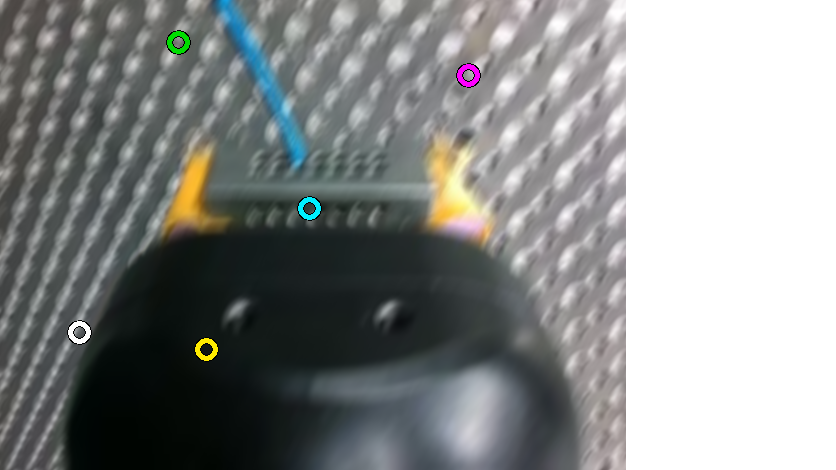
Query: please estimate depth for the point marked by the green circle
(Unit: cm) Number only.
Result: 26.1
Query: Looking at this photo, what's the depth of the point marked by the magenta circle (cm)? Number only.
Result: 24.0
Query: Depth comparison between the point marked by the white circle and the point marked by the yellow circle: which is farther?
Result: point marked by the white circle
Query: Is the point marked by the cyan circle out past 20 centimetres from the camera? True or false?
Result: false
